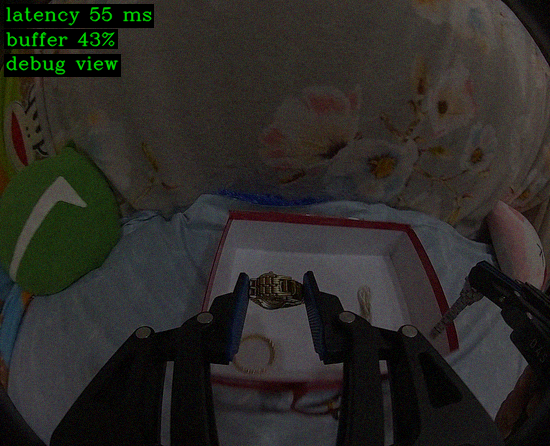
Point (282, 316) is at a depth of 29 cm.
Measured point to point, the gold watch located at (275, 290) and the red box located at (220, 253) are 18 cm apart.
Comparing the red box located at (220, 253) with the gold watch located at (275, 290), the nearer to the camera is the gold watch.
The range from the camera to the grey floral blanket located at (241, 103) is 30 cm.
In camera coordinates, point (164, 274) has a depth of 33 cm.
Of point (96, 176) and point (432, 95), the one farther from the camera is point (96, 176).
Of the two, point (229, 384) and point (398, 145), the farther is point (398, 145).
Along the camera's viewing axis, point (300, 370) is 23 cm out.
